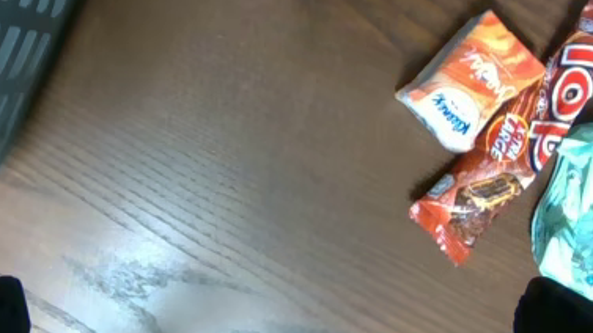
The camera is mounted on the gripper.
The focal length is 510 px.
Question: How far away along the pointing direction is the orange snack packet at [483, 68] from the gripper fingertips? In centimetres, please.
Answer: 21.2 cm.

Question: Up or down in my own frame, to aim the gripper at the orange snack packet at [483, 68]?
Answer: Down.

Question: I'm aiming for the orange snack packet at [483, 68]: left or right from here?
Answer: Right.

